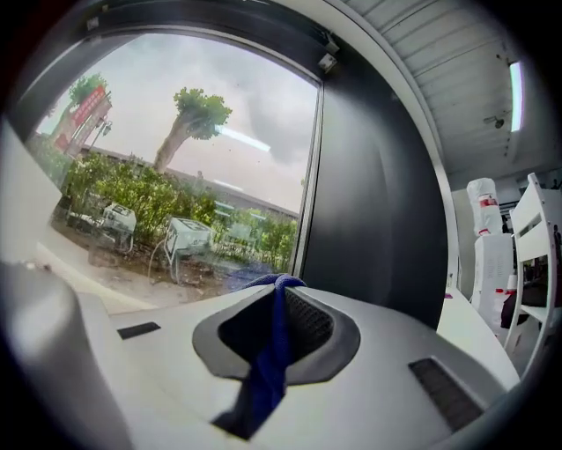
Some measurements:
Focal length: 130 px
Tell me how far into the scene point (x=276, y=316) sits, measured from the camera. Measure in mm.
About 96 millimeters from the camera.

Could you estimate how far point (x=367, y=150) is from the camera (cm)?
It's about 12.4 centimeters away.

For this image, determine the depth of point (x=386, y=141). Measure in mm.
The depth is 106 millimeters.

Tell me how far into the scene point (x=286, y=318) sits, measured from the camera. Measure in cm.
It's 9.6 centimeters away.

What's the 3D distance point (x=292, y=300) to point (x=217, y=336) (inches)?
2.4 inches

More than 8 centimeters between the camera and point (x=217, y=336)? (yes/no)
no

